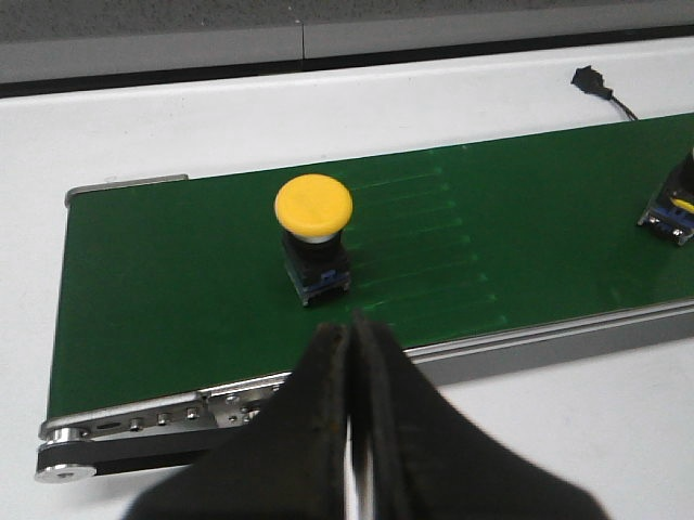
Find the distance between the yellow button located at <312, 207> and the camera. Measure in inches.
~9.9 in
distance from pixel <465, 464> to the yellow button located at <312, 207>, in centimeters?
~19.4 cm
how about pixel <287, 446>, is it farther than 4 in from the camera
no
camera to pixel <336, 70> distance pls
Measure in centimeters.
~53.5 cm
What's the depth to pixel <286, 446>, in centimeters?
~6.9 cm
